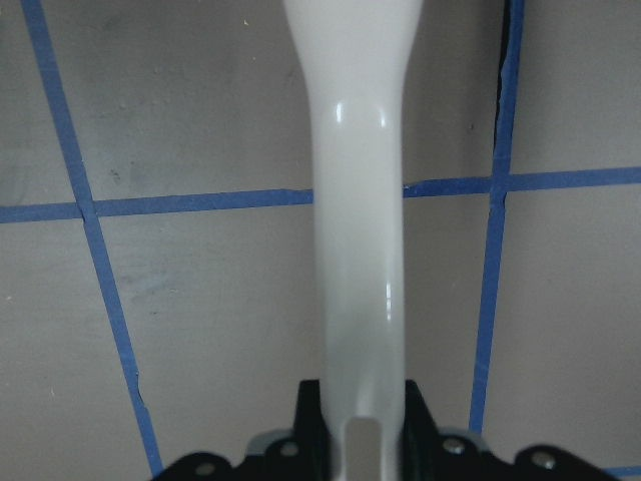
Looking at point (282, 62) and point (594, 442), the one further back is point (594, 442).
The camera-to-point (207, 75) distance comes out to 24.0 centimetres.
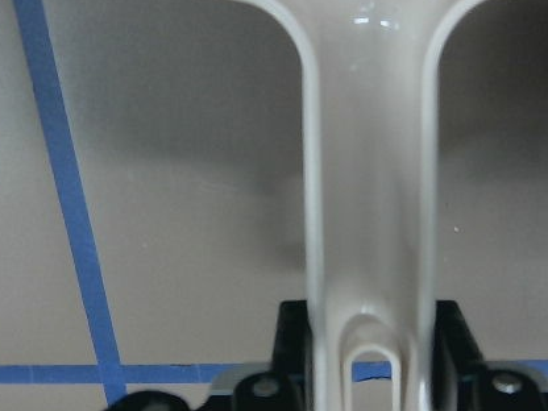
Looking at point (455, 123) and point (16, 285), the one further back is point (16, 285).
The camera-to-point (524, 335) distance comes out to 23.4 centimetres.
